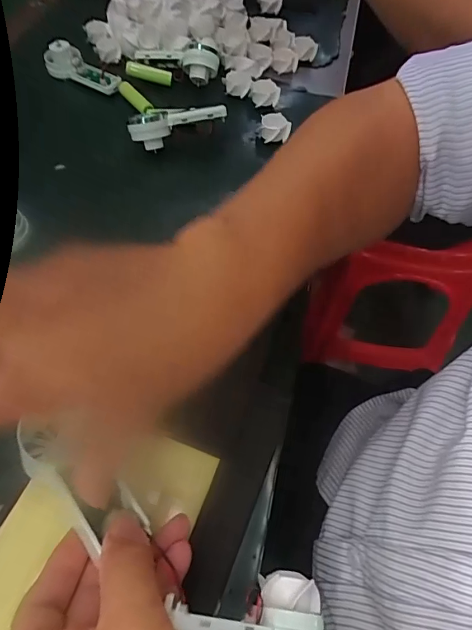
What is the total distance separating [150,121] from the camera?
1.311ft

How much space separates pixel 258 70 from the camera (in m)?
0.472

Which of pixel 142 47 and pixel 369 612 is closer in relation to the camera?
pixel 369 612

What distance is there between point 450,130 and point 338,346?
784mm

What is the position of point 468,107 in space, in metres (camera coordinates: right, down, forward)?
(0.133, -0.119, 0.247)

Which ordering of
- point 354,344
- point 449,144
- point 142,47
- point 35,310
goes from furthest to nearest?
point 354,344
point 142,47
point 449,144
point 35,310

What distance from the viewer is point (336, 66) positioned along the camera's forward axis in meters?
0.511

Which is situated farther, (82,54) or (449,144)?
(82,54)

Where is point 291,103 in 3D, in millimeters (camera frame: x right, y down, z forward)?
(60, -229, 469)

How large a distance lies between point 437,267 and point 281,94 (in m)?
0.470

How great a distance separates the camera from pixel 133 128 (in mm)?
402

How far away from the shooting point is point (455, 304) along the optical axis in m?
0.840

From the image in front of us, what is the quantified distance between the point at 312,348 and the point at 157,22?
2.370 ft

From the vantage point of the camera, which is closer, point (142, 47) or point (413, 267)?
point (142, 47)

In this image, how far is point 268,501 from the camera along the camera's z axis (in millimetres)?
264

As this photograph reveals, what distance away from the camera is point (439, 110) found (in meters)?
0.255

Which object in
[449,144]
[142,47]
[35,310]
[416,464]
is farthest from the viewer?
[142,47]

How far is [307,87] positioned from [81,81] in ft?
0.818

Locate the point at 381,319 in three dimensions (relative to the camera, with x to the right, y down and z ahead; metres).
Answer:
(0.396, 0.013, 1.181)

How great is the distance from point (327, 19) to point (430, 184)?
1.461 ft

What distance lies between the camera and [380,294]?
3.601 feet

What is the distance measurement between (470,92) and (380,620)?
31.0 cm

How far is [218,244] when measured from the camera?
202 mm
